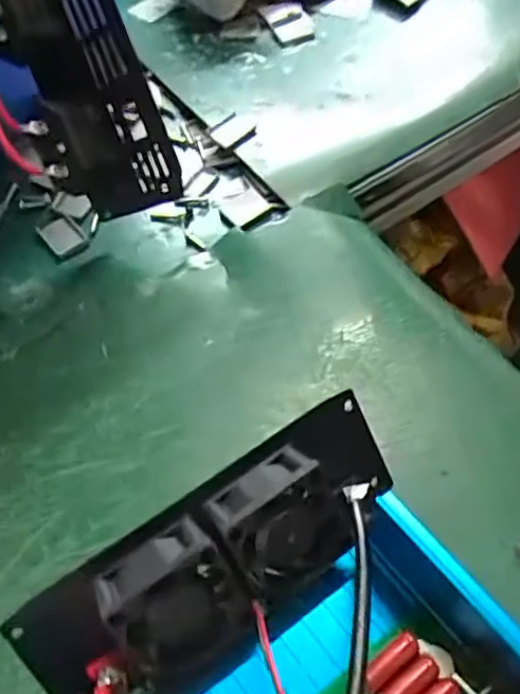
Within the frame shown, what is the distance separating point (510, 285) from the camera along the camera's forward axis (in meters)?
1.09

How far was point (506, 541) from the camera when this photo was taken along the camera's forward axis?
249 mm

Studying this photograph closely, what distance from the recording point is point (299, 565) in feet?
0.70

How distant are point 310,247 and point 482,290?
84.1 centimetres

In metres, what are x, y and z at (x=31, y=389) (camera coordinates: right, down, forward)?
(-0.103, 0.020, 0.289)

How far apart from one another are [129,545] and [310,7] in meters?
0.37

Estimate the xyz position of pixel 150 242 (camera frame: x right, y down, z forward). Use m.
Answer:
(-0.056, -0.053, 0.340)

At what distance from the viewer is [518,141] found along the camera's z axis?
44.0cm

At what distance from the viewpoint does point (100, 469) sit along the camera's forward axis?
0.879ft

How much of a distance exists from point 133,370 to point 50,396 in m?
0.04

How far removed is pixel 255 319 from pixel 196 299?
0.03 meters

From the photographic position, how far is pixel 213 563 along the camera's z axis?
0.634 feet

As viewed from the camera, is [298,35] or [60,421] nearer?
[60,421]

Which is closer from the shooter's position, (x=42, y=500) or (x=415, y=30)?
(x=42, y=500)

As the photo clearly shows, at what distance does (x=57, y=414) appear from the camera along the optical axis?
0.28 meters

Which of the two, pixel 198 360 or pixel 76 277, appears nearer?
pixel 198 360

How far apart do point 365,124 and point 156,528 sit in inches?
12.70

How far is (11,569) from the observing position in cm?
24.4

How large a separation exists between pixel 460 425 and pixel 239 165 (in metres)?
0.18

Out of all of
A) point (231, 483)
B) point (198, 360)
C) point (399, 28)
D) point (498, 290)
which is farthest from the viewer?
point (498, 290)

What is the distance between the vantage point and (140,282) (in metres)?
0.32

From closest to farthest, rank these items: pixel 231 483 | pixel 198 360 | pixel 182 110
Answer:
pixel 231 483
pixel 198 360
pixel 182 110

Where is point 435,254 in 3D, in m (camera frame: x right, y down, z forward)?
(0.282, -0.145, 1.047)
